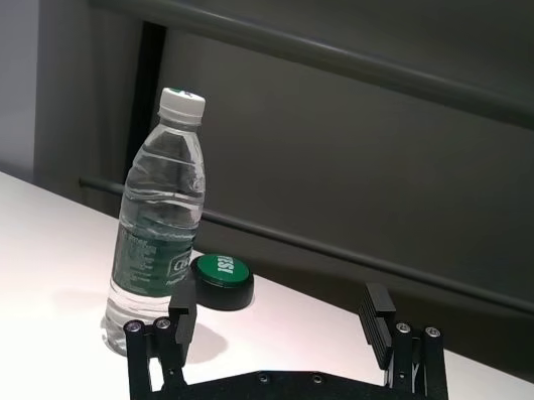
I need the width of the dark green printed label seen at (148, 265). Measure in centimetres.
5.7 centimetres
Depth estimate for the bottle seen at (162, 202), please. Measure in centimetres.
27.8 centimetres
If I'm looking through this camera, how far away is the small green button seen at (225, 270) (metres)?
0.458 metres
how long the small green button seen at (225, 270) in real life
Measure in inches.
2.4 inches
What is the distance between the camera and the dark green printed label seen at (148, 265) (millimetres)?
296 millimetres
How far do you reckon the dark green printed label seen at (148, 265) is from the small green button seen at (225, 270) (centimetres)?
16.8 centimetres
